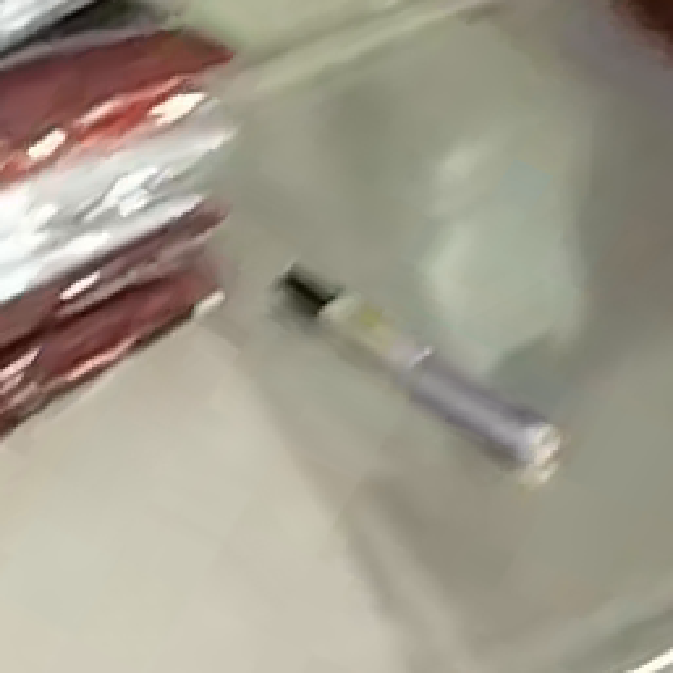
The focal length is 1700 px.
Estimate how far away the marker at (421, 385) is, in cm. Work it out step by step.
Edge pixels: (279, 275), (557, 463)
Actual span across the view ≈ 14.0 cm
Apparent span = √((557 - 279)² + (463 - 275)²) = 336 px
Depth = focal length × actual span / apparent span = 1700 × 14.0 / 336 = 70.8 cm
